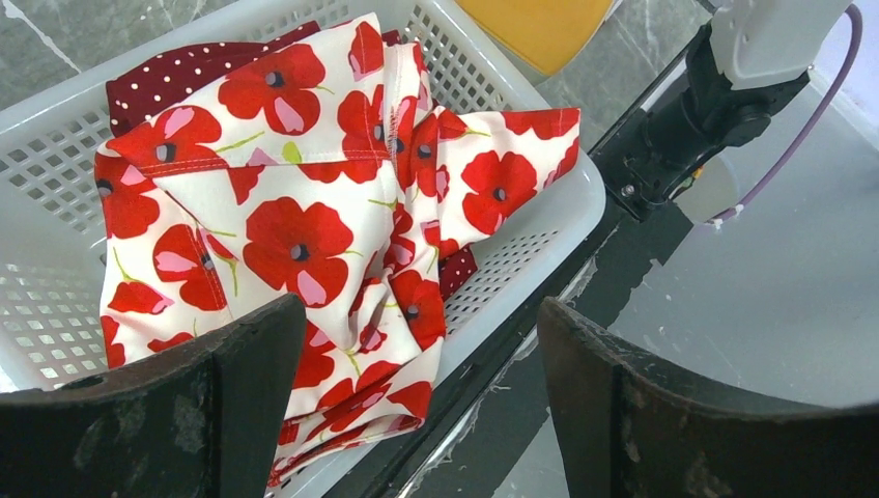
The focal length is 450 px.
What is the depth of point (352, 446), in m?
0.227
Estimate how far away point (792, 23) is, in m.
0.282
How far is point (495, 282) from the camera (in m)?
0.304
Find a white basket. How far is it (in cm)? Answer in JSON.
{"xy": [56, 125], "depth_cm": 25.2}
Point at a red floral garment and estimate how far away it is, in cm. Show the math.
Pixel: (306, 225)
Opposite edges: (128, 132), (443, 314)
Size in pixels = √((443 - 128)² + (314 - 132)²) = 364 px
Physical size ≈ 19.6 cm
Distance = focal length × physical size / size in pixels = 450 × 19.6 / 364 = 24.2 cm
